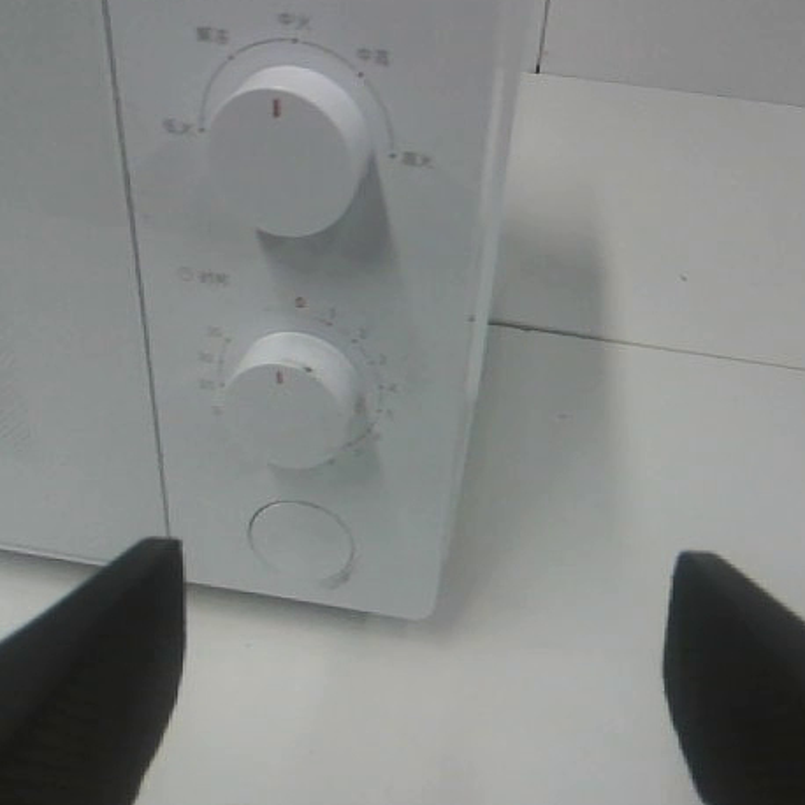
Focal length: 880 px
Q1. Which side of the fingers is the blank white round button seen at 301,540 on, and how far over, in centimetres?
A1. About 4.2 centimetres to the left, I think.

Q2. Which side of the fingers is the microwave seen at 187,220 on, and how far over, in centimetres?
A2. About 6.4 centimetres to the left, I think.

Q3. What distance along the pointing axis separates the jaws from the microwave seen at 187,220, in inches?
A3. Roughly 5.4 inches.

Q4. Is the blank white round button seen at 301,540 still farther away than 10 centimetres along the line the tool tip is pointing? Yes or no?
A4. yes

